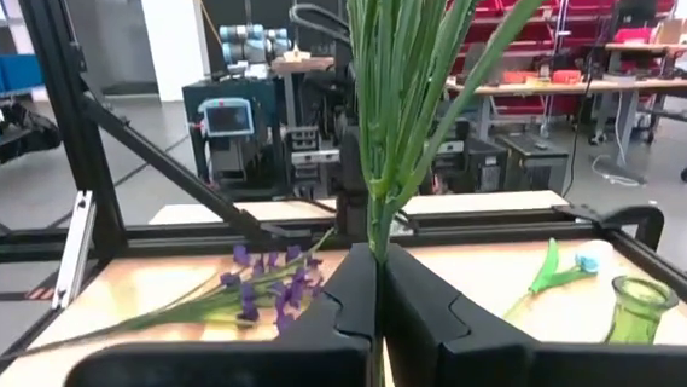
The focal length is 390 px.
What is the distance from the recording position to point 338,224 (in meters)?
0.571

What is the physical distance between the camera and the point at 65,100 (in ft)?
1.563

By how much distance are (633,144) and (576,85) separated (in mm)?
1612

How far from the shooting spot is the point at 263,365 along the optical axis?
34 mm

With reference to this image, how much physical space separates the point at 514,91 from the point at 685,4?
2104 millimetres

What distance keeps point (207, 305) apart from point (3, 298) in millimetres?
283

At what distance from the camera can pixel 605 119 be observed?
3.884 metres

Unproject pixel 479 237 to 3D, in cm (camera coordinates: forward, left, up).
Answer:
(57.6, -20.1, -6.5)

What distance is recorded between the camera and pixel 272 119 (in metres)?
2.568

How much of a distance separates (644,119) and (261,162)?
375.9 cm

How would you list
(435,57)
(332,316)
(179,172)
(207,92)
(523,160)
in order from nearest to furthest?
1. (332,316)
2. (435,57)
3. (179,172)
4. (523,160)
5. (207,92)

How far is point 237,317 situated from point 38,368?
7.63 inches

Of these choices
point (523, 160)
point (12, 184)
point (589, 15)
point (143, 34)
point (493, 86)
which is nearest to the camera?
point (523, 160)

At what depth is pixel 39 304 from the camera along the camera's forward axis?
18.76 inches

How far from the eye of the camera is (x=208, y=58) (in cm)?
461.8

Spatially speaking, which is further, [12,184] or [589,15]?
[589,15]

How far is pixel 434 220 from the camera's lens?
1.995ft

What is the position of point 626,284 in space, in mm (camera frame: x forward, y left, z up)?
(270, -196, -63)

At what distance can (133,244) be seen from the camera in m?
0.575

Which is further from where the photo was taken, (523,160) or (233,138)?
(233,138)

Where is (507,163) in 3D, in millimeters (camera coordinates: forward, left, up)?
(2167, -912, 164)

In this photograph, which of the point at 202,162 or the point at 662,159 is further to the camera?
the point at 662,159

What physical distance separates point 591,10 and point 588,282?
4.633 m
